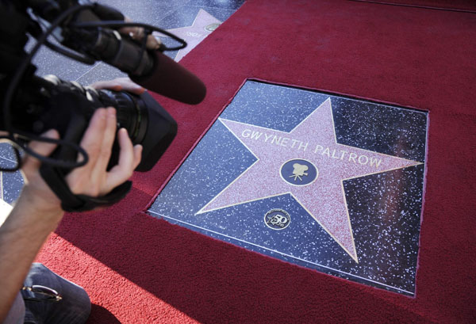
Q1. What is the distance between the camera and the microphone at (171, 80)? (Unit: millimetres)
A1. 870 millimetres.

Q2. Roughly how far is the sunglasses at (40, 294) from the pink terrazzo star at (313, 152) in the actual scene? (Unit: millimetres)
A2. 1053 millimetres.

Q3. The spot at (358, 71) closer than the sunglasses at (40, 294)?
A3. No.

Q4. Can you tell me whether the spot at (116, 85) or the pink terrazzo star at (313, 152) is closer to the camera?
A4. The spot at (116, 85).

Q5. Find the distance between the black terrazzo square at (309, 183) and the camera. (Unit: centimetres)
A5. 155.7 centimetres.

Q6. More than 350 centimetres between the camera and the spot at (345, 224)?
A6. No.

